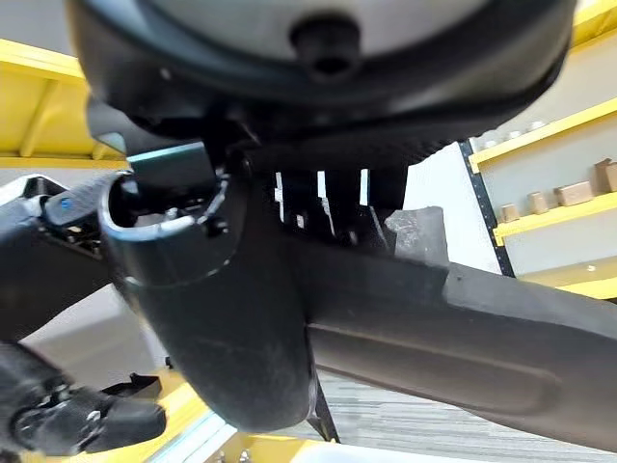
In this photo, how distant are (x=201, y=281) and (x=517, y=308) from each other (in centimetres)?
8.0

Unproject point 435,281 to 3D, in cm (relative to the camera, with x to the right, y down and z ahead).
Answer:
(3.4, 1.1, 7.9)

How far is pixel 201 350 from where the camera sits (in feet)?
0.22

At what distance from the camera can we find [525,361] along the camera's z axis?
0.263 feet

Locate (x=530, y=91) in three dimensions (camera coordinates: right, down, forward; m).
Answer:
(0.039, -0.026, 0.052)

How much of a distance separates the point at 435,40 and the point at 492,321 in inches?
2.66

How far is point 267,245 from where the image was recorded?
0.220ft

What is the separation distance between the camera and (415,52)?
0.05 m

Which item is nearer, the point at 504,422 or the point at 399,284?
the point at 399,284

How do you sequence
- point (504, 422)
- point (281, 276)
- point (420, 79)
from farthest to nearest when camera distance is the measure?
1. point (504, 422)
2. point (281, 276)
3. point (420, 79)

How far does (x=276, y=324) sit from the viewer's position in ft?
0.23

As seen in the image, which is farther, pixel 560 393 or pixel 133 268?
pixel 560 393

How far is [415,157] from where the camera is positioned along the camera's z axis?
6.9cm

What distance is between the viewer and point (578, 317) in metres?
0.08

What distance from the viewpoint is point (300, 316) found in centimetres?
7.9

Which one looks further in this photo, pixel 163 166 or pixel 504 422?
pixel 504 422

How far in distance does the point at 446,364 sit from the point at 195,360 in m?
0.07

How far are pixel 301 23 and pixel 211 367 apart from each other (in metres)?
0.07

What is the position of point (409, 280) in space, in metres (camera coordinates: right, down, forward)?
(0.027, 0.011, 0.079)

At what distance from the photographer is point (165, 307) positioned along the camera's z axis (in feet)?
0.21

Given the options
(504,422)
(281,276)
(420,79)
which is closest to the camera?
(420,79)

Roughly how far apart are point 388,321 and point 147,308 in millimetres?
60

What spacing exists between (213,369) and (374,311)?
0.04 meters
